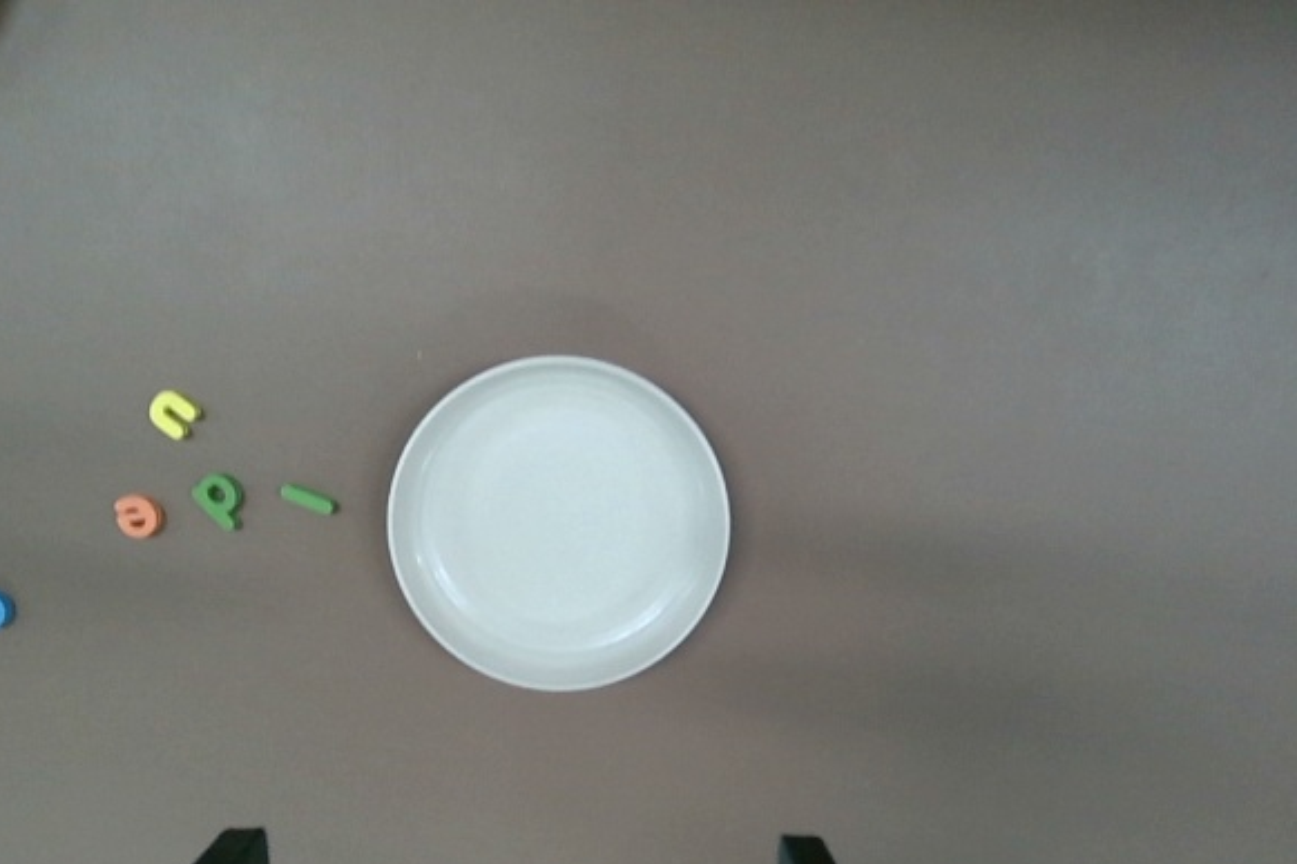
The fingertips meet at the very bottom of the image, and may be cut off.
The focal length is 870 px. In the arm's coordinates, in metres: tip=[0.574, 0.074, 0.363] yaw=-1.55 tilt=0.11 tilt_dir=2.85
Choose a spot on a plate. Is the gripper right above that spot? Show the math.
Plate: at (561, 514)
Spot straight below the gripper: (585, 504)
Error right in the image ≈ -0.014 m
Error up in the image ≈ -0.007 m
Image right, in the arm's axes = (cos(yaw), sin(yaw)) = (cos(-1.55), sin(-1.55)) = (0.021, -1.000)
Image up, in the arm's axes = (-sin(yaw), cos(yaw)) = (1.000, 0.021)
Move = error right × image right + error up × image up = -0.014 × (0.021, -1.000) + (-0.007) × (1.000, 0.021) = (-0.007, 0.014) m
Target = tip + move = (0.574, 0.074) + (-0.007, 0.014) = (0.567, 0.088) m
Distance to move = √((-0.007)² + 0.014²) = 0.016 m
Lined up (within 0.02 m)? 0.016 < 0.02, so yes
